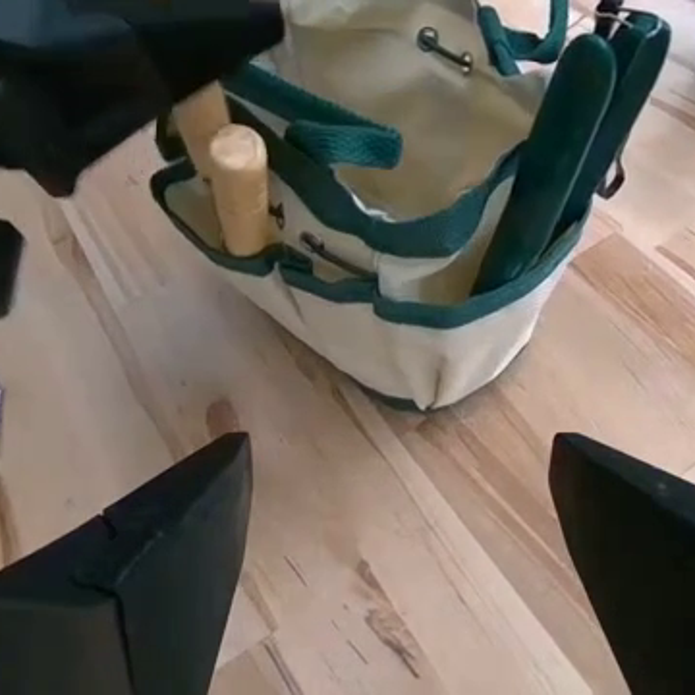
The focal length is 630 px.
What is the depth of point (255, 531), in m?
0.29
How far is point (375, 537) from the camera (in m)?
0.28
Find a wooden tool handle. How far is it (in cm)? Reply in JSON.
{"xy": [201, 114], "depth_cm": 19.5}
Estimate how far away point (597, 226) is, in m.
0.36
